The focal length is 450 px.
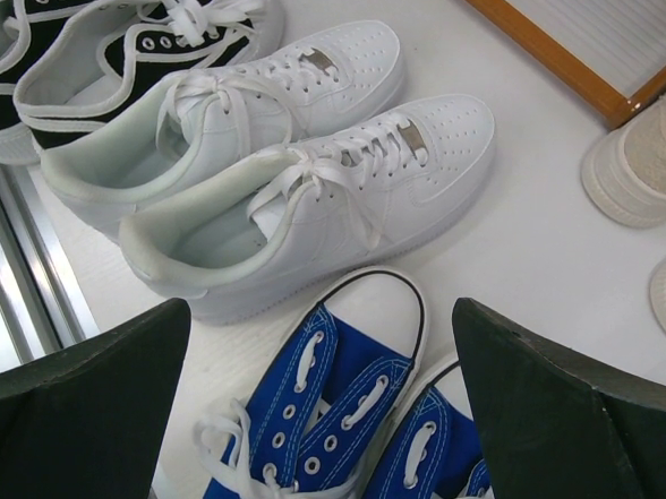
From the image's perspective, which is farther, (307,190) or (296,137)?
(296,137)

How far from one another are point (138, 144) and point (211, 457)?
209mm

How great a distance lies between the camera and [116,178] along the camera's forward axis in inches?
11.65

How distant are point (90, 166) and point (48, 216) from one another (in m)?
0.121

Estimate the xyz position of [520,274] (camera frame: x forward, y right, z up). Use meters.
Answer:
(0.347, 0.147, -0.020)

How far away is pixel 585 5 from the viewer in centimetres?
41.7

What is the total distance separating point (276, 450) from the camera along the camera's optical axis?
25.5 cm

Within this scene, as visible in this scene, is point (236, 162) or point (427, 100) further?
point (427, 100)

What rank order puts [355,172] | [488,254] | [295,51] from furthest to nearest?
1. [488,254]
2. [295,51]
3. [355,172]

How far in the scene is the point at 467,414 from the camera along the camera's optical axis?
0.279 metres

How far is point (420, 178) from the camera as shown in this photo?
0.305 m

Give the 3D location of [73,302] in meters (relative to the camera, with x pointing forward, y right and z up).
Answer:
(0.343, -0.204, -0.042)

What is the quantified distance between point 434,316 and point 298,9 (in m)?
0.313

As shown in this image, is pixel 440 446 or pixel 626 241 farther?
pixel 626 241

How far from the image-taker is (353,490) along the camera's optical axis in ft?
0.879

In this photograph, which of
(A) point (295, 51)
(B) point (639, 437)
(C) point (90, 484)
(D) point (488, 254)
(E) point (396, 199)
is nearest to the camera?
(B) point (639, 437)

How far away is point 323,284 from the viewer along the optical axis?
33.9cm

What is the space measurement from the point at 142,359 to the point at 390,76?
303 mm

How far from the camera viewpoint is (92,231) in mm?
360

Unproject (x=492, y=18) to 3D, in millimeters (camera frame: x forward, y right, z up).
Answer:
(396, 143, 207)

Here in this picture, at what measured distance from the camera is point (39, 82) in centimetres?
31.3

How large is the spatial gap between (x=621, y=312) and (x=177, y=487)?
1.152 feet

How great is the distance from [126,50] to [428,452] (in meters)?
0.335
